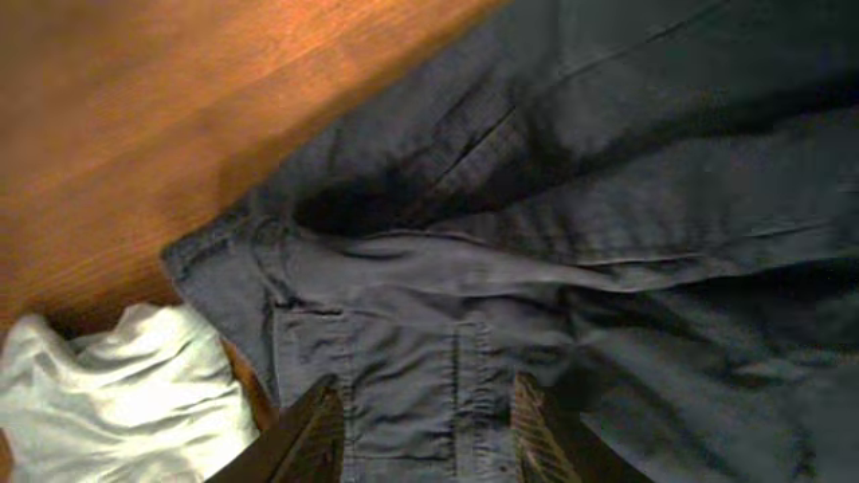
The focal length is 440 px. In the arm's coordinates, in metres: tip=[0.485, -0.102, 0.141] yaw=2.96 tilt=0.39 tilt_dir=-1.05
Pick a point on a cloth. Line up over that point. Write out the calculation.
Cloth: pixel (126, 409)
Spot straight below the gripper: (486, 287)
Gap right in the image ≈ -0.221 m
Gap up in the image ≈ -0.101 m
Image right, in the arm's axes = (cos(yaw), sin(yaw)) = (cos(2.96), sin(2.96)) = (-0.984, 0.181)
Image up, in the arm's axes = (-sin(yaw), cos(yaw)) = (-0.181, -0.984)
Move = gap right × image right + gap up × image up = -0.221 × (-0.984, 0.181) + (-0.101) × (-0.181, -0.984) = (0.236, 0.059) m
New position = tip + move = (0.485, -0.102) + (0.236, 0.059) = (0.721, -0.043) m
Distance to move = √(0.236² + 0.059²) = 0.243 m
Already lined up (within 0.02 m)? 0.243 ≥ 0.02, so no
